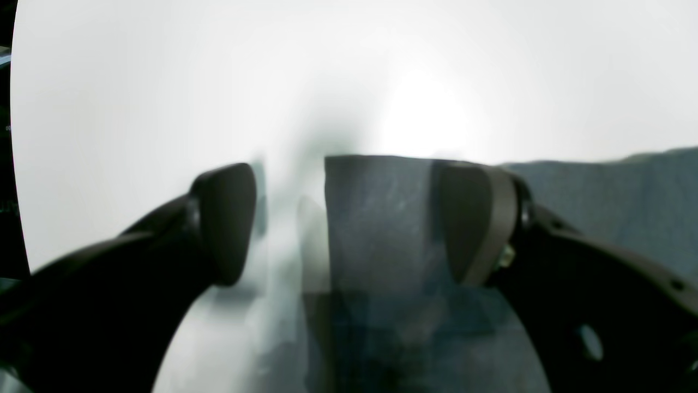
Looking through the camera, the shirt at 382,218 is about 14.4 centimetres away.
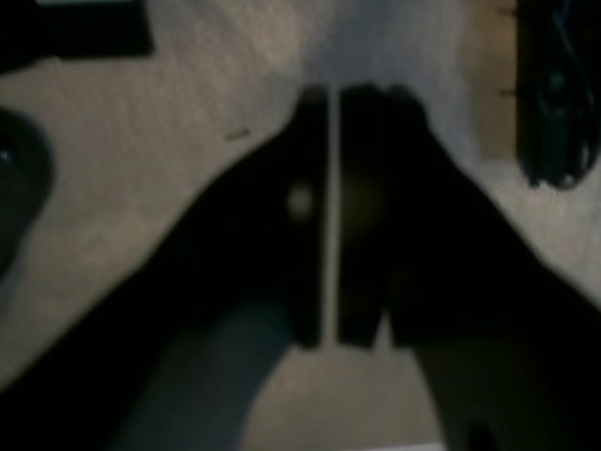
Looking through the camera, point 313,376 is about 106.3 centimetres away.
